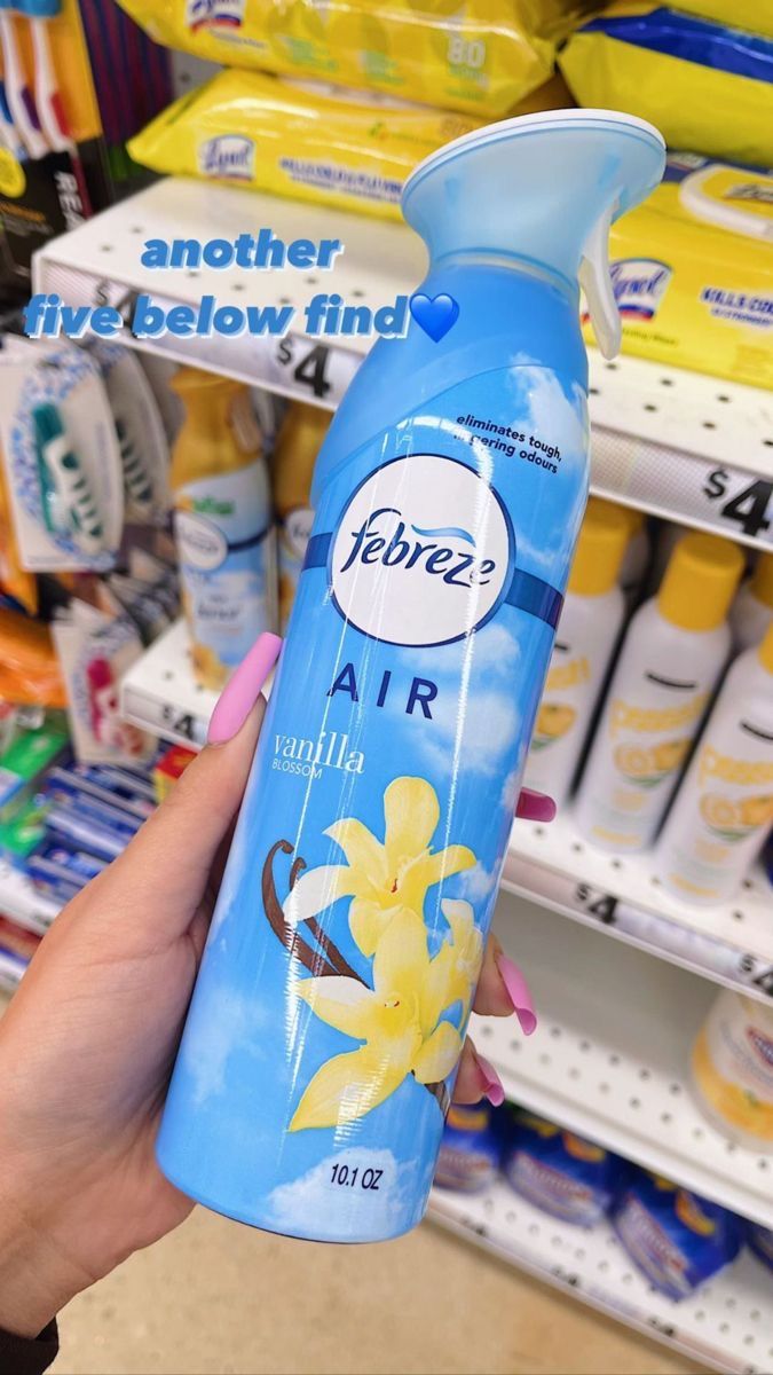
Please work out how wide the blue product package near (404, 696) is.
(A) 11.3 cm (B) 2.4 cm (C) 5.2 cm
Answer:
(C)
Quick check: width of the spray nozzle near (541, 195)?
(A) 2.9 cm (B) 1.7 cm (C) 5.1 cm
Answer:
(C)
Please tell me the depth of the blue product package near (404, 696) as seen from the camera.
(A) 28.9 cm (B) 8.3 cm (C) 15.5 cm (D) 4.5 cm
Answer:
(A)
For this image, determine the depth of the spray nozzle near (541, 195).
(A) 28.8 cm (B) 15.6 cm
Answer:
(A)
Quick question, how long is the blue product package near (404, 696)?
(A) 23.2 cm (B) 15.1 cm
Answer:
(A)
